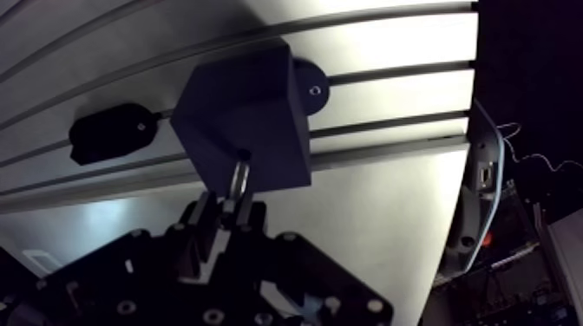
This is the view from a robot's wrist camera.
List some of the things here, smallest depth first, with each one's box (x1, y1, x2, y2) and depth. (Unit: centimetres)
1. dark blue box: [171, 43, 311, 196]; 18.5 cm
2. dark round bracket: [294, 58, 330, 116]; 24.0 cm

